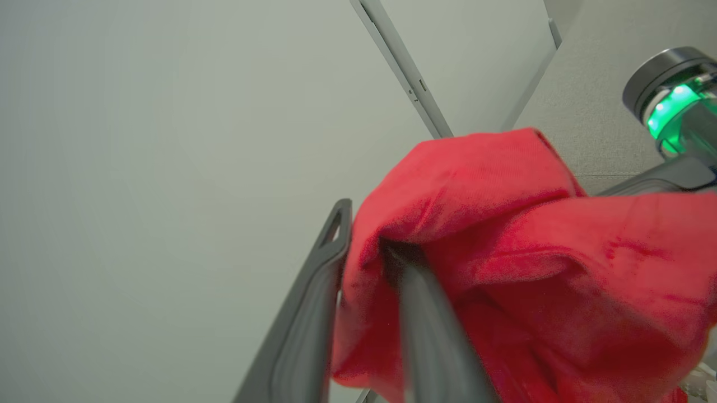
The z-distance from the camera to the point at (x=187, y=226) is 44.9 cm.
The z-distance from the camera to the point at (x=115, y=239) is 39.1 cm.
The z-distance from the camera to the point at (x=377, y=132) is 68.4 cm.
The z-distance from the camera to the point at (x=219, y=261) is 48.1 cm.
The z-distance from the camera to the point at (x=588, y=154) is 43.1 cm.
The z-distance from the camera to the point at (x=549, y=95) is 58.6 cm.
